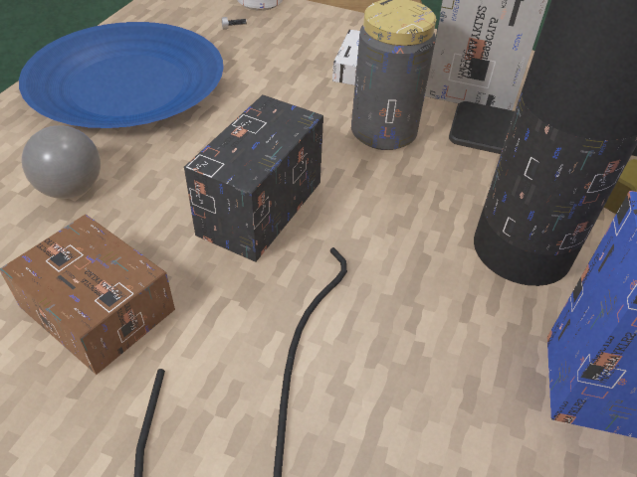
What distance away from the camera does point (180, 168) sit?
59.6 centimetres

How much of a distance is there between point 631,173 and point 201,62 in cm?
48.3

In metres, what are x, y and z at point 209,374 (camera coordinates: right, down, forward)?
(-0.081, 0.100, 0.439)

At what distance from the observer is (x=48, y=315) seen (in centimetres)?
42.1

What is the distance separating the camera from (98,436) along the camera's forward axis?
1.322 feet

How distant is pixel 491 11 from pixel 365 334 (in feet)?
1.201

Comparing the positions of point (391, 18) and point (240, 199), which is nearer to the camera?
point (240, 199)

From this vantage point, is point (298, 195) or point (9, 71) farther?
point (9, 71)

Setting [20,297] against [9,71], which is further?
[9,71]

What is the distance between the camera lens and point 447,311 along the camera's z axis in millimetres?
486

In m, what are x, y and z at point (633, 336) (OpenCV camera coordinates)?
(0.181, 0.056, 0.341)

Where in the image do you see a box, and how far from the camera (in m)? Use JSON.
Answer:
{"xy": [255, 176], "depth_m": 0.468}

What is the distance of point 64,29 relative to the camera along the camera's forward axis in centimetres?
247.1

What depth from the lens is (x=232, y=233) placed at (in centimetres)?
50.2

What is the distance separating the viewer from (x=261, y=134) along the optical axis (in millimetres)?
505

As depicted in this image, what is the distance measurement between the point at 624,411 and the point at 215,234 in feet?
1.111

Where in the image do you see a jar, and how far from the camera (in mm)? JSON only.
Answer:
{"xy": [392, 73], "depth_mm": 555}

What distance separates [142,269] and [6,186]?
224mm

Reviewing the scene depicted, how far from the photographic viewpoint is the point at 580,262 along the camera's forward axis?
52.8cm
